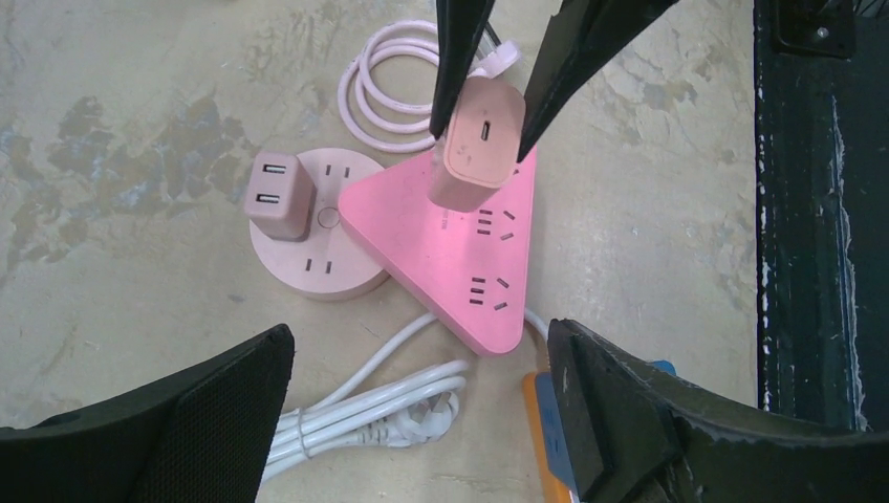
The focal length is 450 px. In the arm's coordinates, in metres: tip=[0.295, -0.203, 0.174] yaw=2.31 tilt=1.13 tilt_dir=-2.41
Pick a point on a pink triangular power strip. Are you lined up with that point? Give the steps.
Pink triangular power strip: at (452, 254)
Where the gripper would land if lowered straight down: (431, 360)
Offset right in the image ≈ 0.012 m
Offset up in the image ≈ 0.056 m
Image right, in the arm's axes = (cos(yaw), sin(yaw)) = (cos(2.31), sin(2.31)) = (-0.674, 0.739)
Image up, in the arm's axes = (-sin(yaw), cos(yaw)) = (-0.739, -0.674)
Move = offset right × image right + offset up × image up = 0.012 × (-0.674, 0.739) + 0.056 × (-0.739, -0.674) = (-0.049, -0.029) m
Goal = tip + move = (0.295, -0.203) + (-0.049, -0.029) = (0.246, -0.232) m
Length of the move = √((-0.049)² + (-0.029)²) = 0.057 m
Lined up (within 0.02 m)? 0.057 ≥ 0.02, so no
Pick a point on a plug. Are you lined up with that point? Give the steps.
Plug: at (279, 201)
Where the gripper would land if lowered straight down: (431, 360)
Offset right in the image ≈ -0.084 m
Offset up in the image ≈ 0.079 m
Image right, in the arm's axes = (cos(yaw), sin(yaw)) = (cos(2.31), sin(2.31)) = (-0.674, 0.739)
Image up, in the arm's axes = (-sin(yaw), cos(yaw)) = (-0.739, -0.674)
Move = offset right × image right + offset up × image up = -0.084 × (-0.674, 0.739) + 0.079 × (-0.739, -0.674) = (-0.002, -0.115) m
Goal = tip + move = (0.295, -0.203) + (-0.002, -0.115) = (0.293, -0.318) m
Length of the move = √((-0.002)² + (-0.115)²) = 0.115 m
Lined up (within 0.02 m)? 0.115 ≥ 0.02, so no
